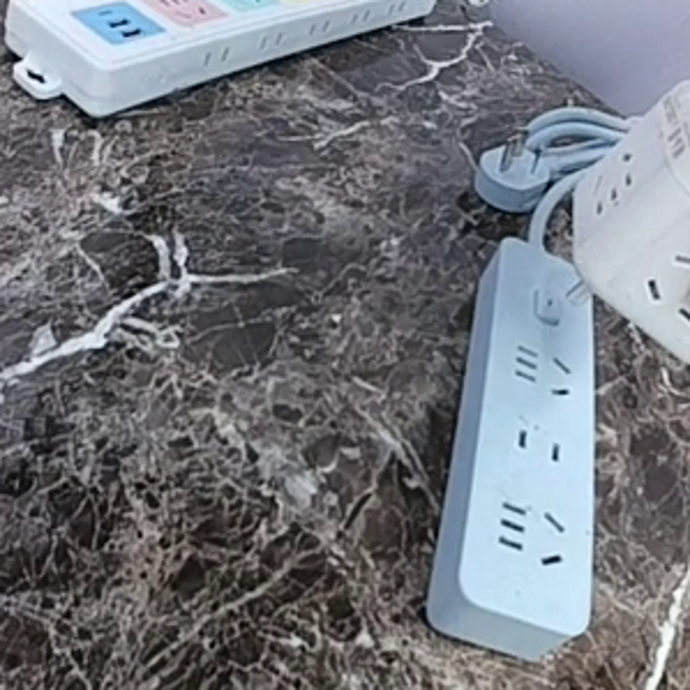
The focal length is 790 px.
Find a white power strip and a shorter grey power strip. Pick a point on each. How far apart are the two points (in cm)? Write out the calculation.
White power strip: pixel (111, 40), depth ≈ 31.3 cm
Shorter grey power strip: pixel (511, 568), depth ≈ 21.9 cm
Offset in the image plane ≈ 24.9 cm
Depth offset = 31.3 - 21.9 = 9.4 cm
Total distance = √(offset in the image plane² + depth offset²) = √(24.9² + 9.4²) = 26.6 cm
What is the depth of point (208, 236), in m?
0.301
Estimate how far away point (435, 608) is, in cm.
22.2
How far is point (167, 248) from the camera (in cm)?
28.9
